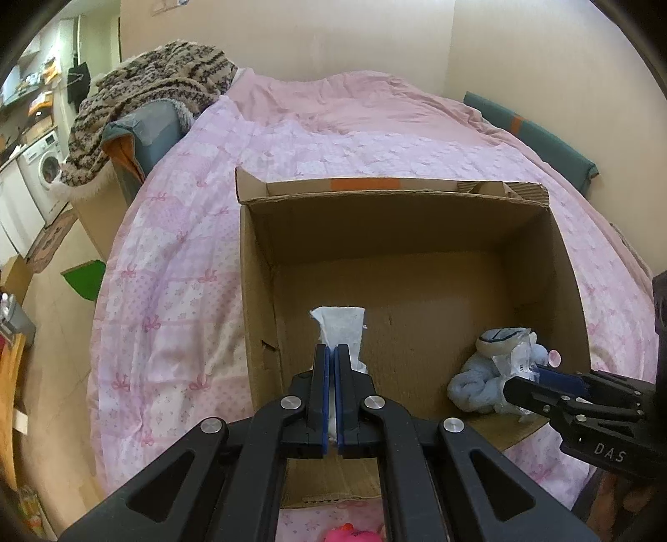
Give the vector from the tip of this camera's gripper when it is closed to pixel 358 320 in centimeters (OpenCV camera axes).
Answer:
(1.4, -1.6, 0.0)

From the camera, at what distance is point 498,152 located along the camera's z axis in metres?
0.761

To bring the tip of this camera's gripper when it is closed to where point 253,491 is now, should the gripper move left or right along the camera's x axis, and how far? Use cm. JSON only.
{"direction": "left", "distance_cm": 1.7}

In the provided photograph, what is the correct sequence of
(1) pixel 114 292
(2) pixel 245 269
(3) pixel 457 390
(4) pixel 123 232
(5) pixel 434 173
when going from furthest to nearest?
(5) pixel 434 173, (4) pixel 123 232, (1) pixel 114 292, (3) pixel 457 390, (2) pixel 245 269

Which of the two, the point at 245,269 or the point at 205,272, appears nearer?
the point at 245,269

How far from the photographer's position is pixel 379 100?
100.8cm

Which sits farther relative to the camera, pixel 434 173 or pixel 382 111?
pixel 382 111

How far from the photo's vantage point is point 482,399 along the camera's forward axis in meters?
0.175

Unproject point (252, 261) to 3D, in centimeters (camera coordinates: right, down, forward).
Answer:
(-4.8, -1.4, 15.2)

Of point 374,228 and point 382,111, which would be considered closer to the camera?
point 374,228

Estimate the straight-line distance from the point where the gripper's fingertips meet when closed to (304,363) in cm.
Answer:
9.6

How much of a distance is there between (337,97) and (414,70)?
0.690m

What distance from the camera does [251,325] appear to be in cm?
13.0

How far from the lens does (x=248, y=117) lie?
65.6cm

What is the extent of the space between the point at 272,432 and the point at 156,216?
339 mm

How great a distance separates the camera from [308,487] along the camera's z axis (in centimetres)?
11.7

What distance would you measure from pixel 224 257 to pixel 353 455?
0.293 meters

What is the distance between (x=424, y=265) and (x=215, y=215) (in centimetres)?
29.9

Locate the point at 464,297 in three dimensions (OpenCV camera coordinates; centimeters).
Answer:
(14.2, 1.4, 24.8)

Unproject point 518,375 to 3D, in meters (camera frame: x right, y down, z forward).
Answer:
(0.138, 0.067, 0.143)

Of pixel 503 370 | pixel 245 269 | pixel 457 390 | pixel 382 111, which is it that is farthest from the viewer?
pixel 382 111

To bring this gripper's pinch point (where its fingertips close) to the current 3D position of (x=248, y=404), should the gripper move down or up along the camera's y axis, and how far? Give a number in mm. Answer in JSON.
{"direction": "down", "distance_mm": 70}

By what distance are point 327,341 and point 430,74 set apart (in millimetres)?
1911

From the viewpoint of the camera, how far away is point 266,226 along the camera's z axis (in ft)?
0.563

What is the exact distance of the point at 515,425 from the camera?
0.464 feet

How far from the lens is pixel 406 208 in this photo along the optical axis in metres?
0.175

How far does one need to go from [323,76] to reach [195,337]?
158.2 cm
